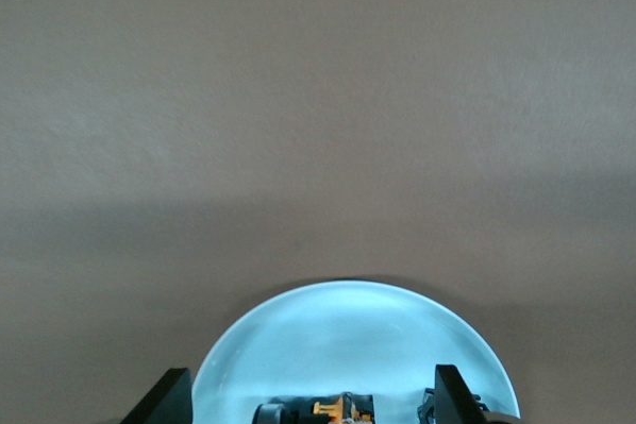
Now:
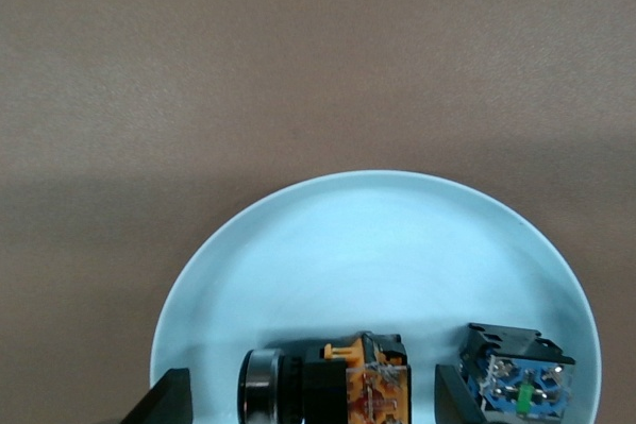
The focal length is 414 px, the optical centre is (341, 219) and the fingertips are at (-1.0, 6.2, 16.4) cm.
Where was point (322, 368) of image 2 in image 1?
[311, 421]
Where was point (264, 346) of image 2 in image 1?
[270, 401]
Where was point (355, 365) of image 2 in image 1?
[335, 419]
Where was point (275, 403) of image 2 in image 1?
out of view
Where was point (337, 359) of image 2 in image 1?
[323, 414]
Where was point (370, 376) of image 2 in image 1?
out of view
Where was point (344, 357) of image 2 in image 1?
[328, 413]
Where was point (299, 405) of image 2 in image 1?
out of view
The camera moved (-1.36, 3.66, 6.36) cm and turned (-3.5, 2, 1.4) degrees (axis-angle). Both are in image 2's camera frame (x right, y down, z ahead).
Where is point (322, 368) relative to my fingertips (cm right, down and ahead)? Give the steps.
Match in image 1: (311, 421)
Lens distortion: small, but the point shifts too little to triangulate reliably
Depth by eye ≈ 16.1 cm
Right of the camera = (x - centre x) × depth / focal length = (322 - 341) × 16.1 / 414 = -0.7 cm
Down from the camera = (y - centre y) × depth / focal length = (368 - 219) × 16.1 / 414 = 5.8 cm
From the fingertips = (right, down, depth) - fingertips = (-0.7, 5.8, 16.1) - (-1.0, 6.2, 16.4) = (0.3, -0.4, -0.3) cm
Would closing now pinch that exact spot? yes
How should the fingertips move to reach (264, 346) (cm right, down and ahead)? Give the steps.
Match in image 1: (270, 401)
Lens distortion: small, but the point shifts too little to triangulate reliably
Depth by eye ≈ 18.2 cm
Right of the camera = (x - centre x) × depth / focal length = (264 - 341) × 18.2 / 414 = -3.4 cm
Down from the camera = (y - centre y) × depth / focal length = (346 - 219) × 18.2 / 414 = 5.6 cm
From the fingertips = (right, down, depth) - fingertips = (-3.4, 5.6, 18.2) - (-1.0, 6.2, 16.4) = (-2.4, -0.6, 1.8) cm
Would closing now pinch that exact spot? no
